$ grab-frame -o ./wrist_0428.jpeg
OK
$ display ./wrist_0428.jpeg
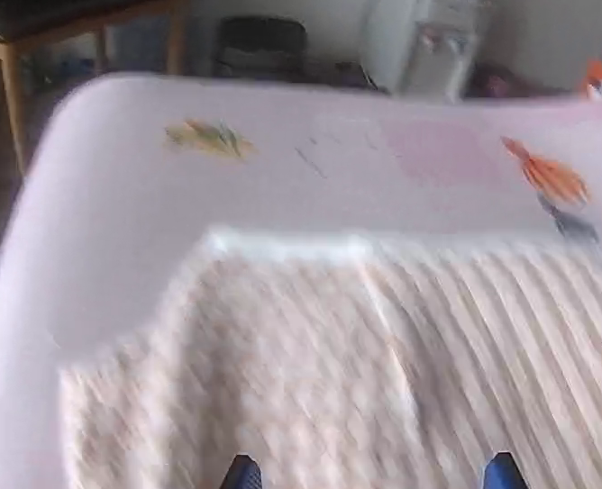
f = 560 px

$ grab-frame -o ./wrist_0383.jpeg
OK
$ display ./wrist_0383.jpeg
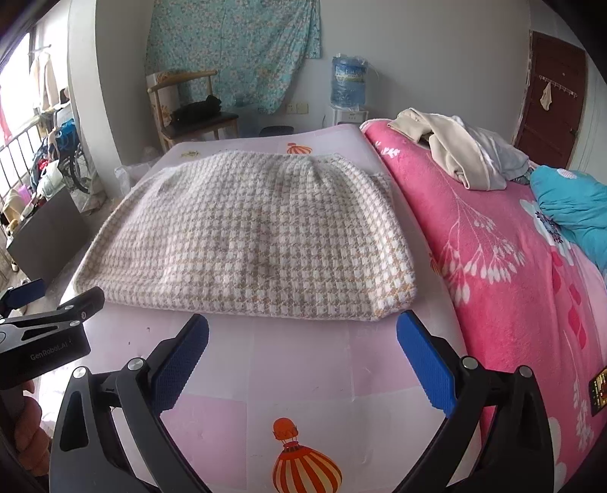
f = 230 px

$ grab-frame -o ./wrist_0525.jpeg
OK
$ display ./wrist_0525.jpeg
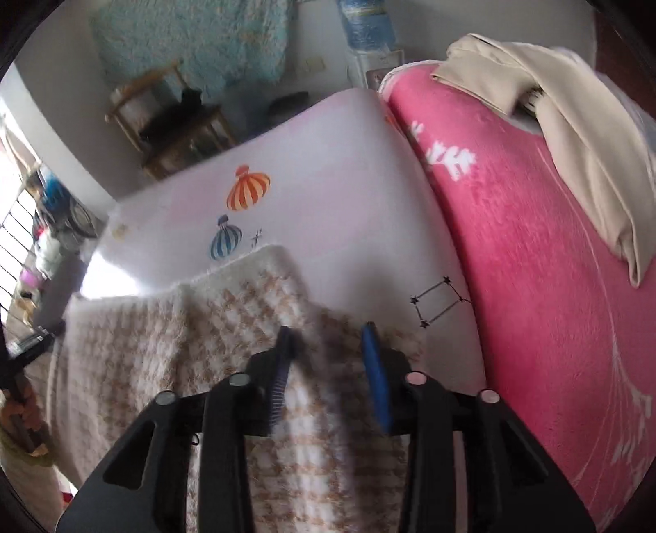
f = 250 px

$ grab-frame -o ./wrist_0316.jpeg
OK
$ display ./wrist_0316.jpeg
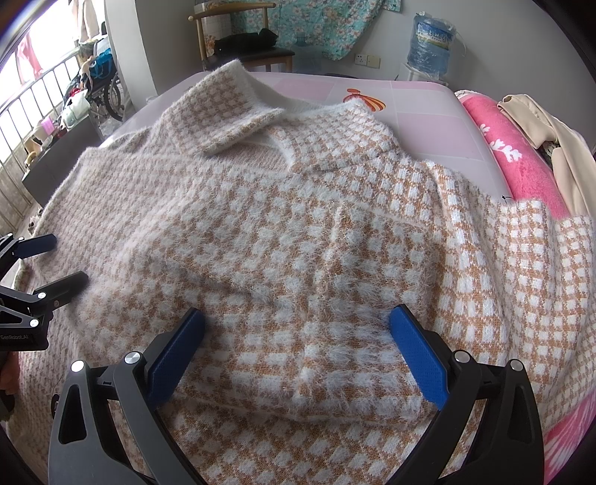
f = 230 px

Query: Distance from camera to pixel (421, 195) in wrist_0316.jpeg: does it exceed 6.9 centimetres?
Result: yes
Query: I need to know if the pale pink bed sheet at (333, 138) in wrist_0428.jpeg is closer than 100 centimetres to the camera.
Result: yes
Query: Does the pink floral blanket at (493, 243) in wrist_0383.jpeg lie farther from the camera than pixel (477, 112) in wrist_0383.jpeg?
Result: no
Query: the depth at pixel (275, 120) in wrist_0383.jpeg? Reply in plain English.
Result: About 162 centimetres from the camera.
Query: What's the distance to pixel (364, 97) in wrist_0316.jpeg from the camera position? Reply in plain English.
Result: Somewhere near 28 centimetres.
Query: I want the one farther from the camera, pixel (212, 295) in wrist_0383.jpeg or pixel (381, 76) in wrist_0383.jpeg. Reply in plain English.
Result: pixel (381, 76) in wrist_0383.jpeg
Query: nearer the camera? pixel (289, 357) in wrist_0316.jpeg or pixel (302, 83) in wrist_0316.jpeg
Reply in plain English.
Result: Pixel (289, 357) in wrist_0316.jpeg is closest.
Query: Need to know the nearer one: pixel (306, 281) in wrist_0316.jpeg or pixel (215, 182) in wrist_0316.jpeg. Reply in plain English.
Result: Pixel (306, 281) in wrist_0316.jpeg is in front.
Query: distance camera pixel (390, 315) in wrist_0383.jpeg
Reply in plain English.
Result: I'd say 24 centimetres.
